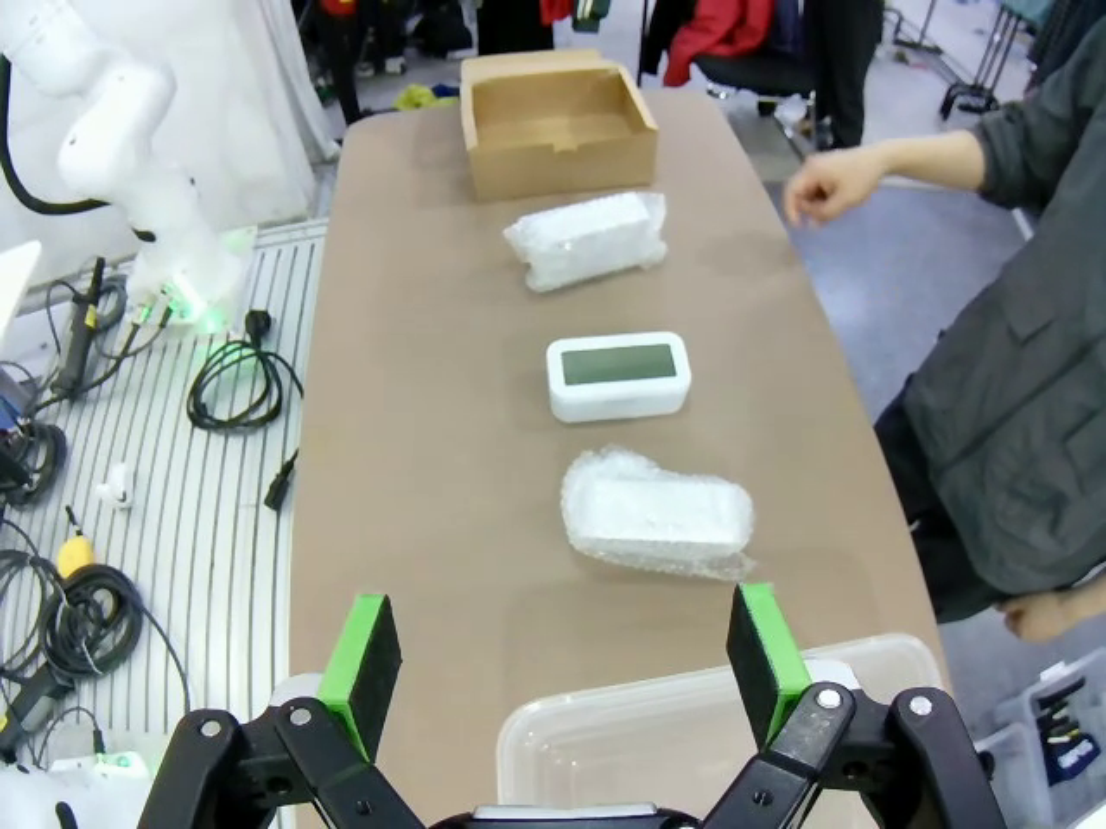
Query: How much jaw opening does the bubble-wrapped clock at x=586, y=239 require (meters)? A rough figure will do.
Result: roughly 0.08 meters
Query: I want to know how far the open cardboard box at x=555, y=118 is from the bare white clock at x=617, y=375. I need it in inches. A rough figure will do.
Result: roughly 20 inches
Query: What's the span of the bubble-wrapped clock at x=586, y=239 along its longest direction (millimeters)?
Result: roughly 162 millimeters
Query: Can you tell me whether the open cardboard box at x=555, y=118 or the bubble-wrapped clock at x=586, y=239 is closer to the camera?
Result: the bubble-wrapped clock
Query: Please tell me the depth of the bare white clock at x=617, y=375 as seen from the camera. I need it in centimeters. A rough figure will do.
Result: roughly 60 centimeters
